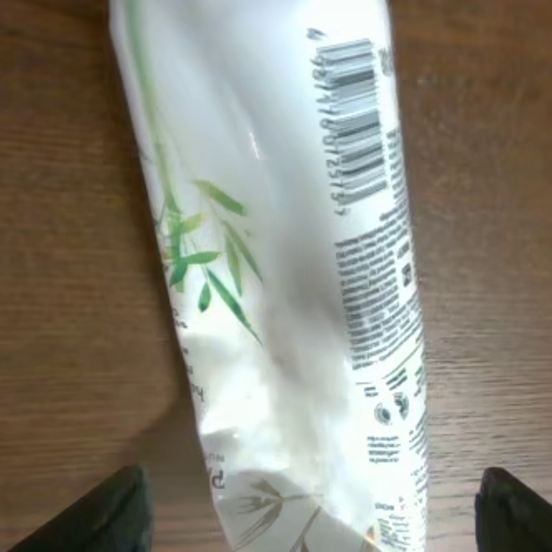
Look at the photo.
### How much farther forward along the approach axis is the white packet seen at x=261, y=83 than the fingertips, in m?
Measured along the approach axis, the fingertips are short of the white packet seen at x=261, y=83 by 0.029 m.

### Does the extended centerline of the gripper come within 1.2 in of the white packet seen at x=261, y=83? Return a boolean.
false

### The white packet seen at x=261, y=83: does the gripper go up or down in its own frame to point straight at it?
To aim directly at the white packet seen at x=261, y=83, the end effector must shift, in its own frame, up.

